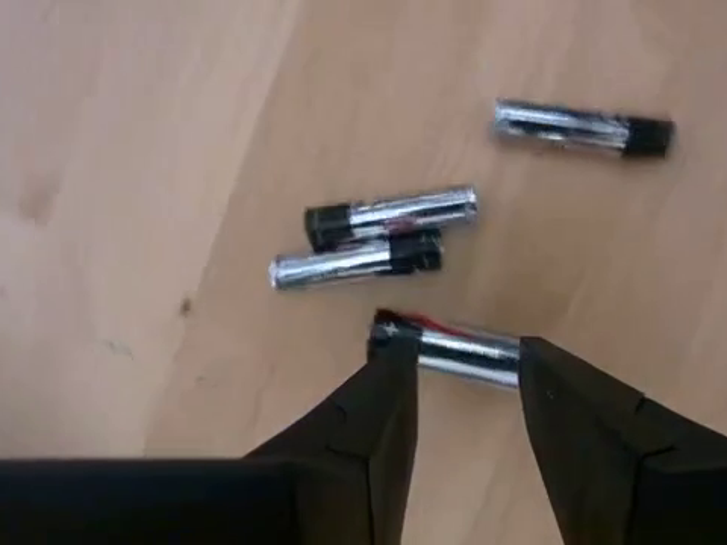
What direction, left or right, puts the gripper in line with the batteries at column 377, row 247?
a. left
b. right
a
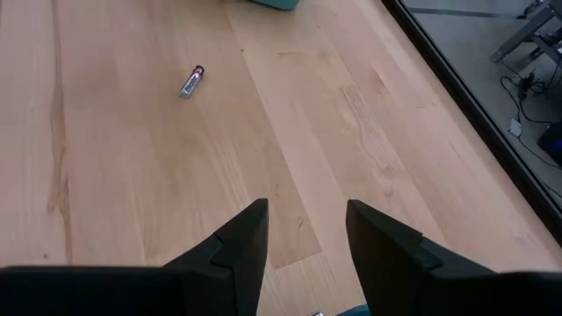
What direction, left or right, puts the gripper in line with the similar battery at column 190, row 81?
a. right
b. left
b
